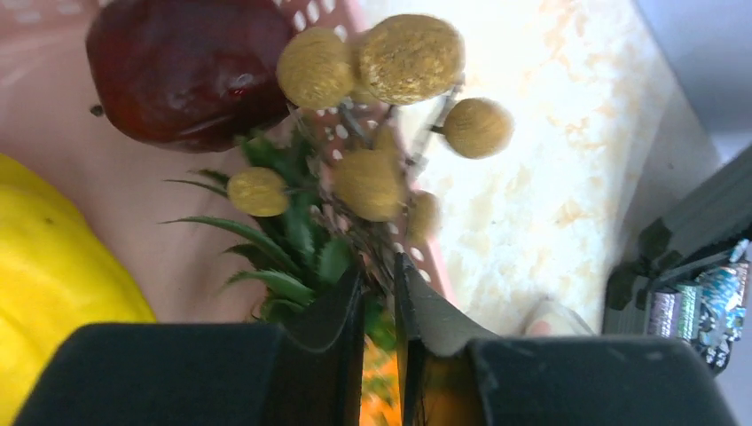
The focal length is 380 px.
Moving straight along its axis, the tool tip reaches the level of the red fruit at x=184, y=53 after two inches.
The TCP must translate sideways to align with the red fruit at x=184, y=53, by three inches left.
